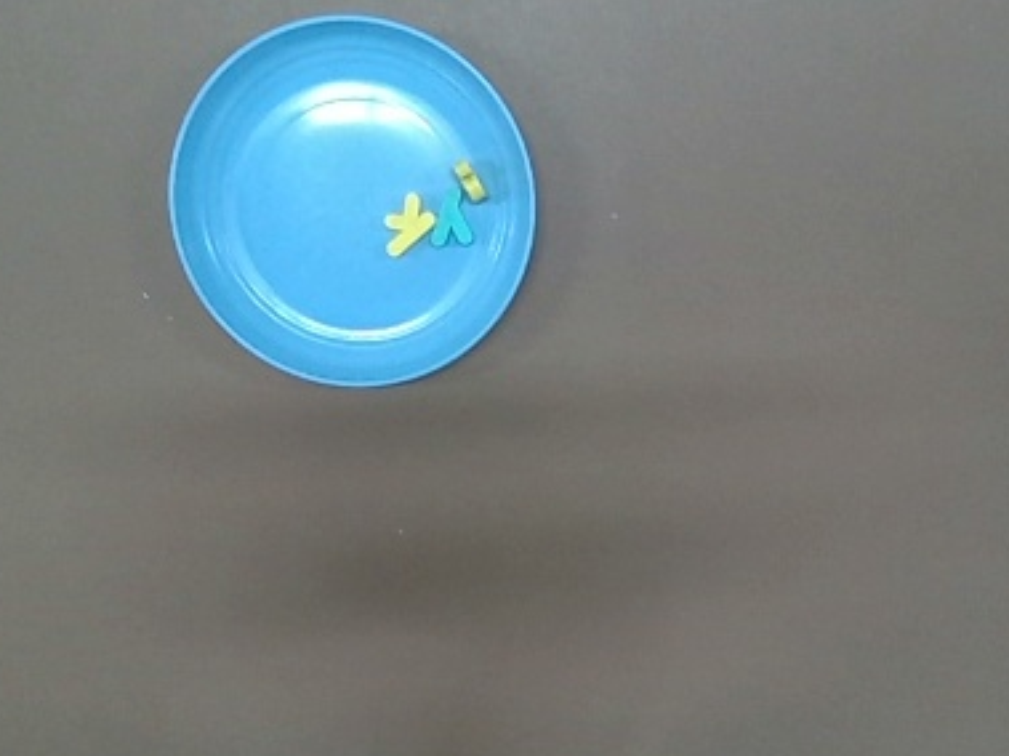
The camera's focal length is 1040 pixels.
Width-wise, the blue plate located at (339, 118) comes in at 7.8 inches.
